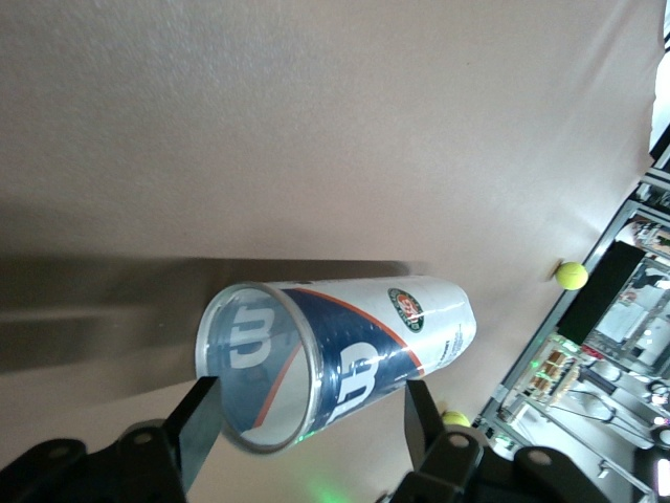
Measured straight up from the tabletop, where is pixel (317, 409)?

Roughly 0.074m

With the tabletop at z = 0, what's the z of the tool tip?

Roughly 0.070m

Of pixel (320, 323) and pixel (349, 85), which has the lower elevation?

Pixel (349, 85)

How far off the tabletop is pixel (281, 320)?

Roughly 0.027m

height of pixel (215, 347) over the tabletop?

Roughly 0.016m

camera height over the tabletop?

Roughly 0.134m

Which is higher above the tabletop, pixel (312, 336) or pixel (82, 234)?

Pixel (312, 336)

